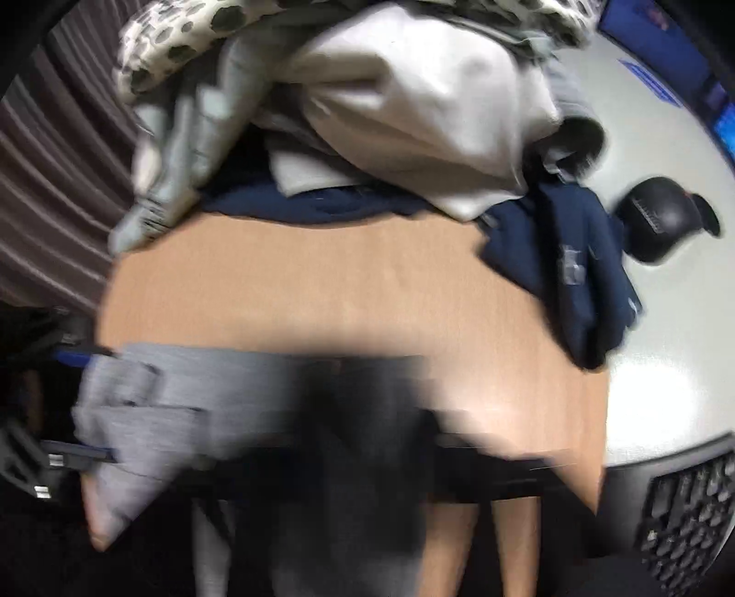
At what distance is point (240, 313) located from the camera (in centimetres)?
14.1

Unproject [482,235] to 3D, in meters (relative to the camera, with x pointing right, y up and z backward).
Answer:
(0.066, 0.040, -0.142)

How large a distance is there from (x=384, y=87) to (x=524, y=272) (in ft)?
0.355

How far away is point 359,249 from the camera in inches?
5.76

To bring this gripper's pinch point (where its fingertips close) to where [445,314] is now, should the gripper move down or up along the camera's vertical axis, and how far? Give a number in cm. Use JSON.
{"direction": "up", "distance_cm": 3.4}

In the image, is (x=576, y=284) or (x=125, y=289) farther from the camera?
(x=125, y=289)

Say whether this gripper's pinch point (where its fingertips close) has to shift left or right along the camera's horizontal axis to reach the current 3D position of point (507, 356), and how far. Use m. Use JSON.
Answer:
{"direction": "right", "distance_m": 0.070}

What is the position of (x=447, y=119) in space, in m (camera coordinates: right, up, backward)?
(0.035, 0.077, -0.092)

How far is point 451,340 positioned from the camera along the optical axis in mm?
129

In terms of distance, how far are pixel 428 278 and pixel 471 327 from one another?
33 mm

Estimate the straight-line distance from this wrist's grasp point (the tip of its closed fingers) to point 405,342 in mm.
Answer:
29

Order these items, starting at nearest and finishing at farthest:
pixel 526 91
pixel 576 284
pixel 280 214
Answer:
pixel 526 91, pixel 576 284, pixel 280 214

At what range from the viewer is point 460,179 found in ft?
0.431

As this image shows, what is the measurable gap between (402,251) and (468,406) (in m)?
0.084

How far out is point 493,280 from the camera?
13.6 cm

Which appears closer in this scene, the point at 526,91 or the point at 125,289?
the point at 526,91

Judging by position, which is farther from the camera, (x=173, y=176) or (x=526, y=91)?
(x=173, y=176)

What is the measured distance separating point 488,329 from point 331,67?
0.450 ft

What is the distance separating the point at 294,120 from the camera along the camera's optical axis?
12.4 centimetres

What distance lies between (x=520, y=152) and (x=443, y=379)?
118mm

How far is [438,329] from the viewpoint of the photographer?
13.2cm

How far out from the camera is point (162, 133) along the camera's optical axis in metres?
0.112

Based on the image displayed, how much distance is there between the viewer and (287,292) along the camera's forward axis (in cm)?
14.2

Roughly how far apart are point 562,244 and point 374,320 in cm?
10.1

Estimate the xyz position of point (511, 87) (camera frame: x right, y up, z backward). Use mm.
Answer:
(63, 93, -79)

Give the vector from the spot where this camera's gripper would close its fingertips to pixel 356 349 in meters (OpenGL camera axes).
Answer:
(-0.004, 0.018, -0.002)

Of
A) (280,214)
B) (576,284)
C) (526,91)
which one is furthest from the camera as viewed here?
(280,214)
